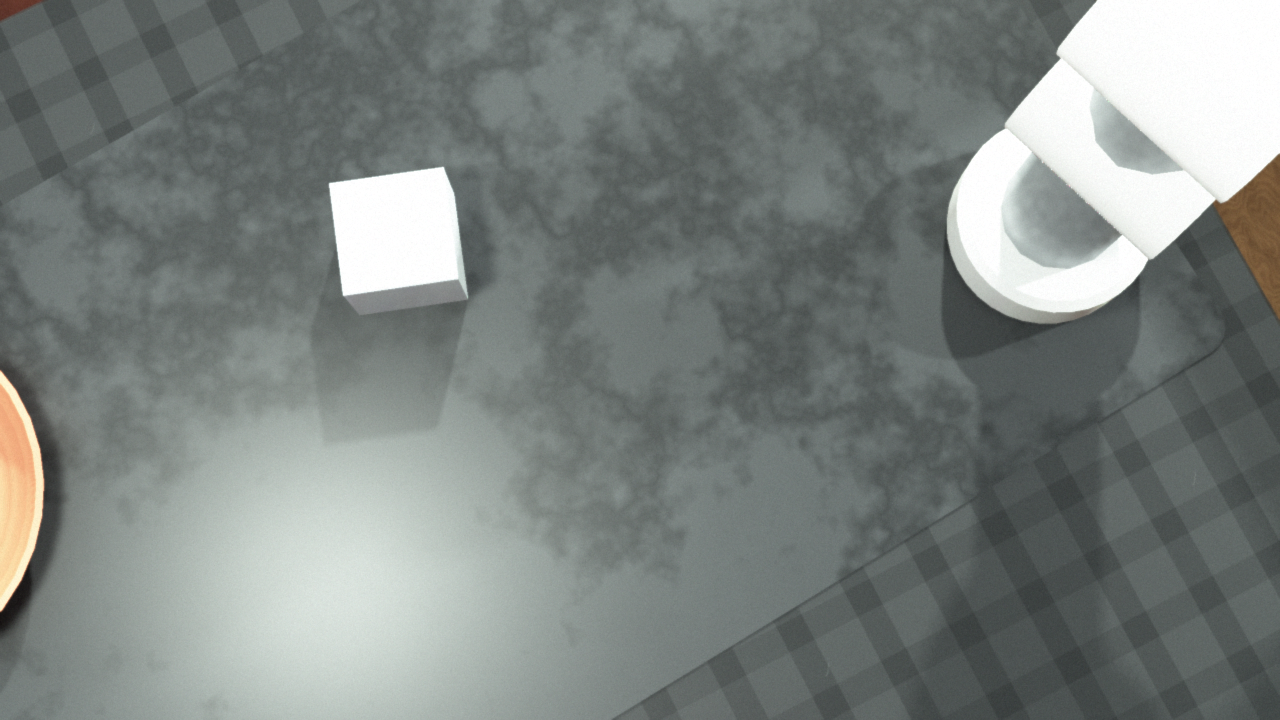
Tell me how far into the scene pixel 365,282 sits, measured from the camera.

about 76.7 cm

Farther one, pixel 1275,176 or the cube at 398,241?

pixel 1275,176

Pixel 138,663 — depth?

about 79.0 cm

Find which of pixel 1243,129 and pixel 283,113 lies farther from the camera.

pixel 283,113

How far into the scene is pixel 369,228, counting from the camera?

about 77.0 cm

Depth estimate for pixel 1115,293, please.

about 78.1 cm

